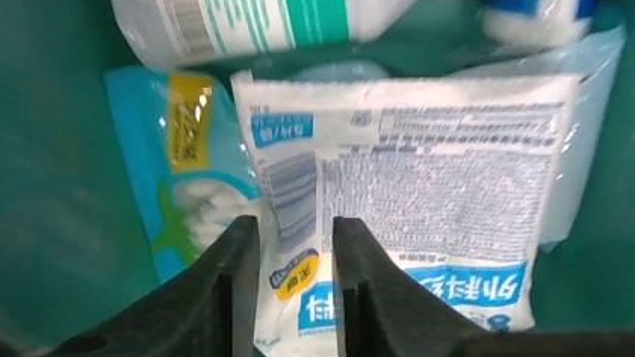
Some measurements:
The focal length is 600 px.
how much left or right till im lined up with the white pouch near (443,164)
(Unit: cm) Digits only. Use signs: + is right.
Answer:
+4.0
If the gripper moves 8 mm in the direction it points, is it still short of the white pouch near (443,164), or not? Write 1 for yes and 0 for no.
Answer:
1
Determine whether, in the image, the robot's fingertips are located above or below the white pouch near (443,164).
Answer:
below
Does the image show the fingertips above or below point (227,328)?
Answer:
above
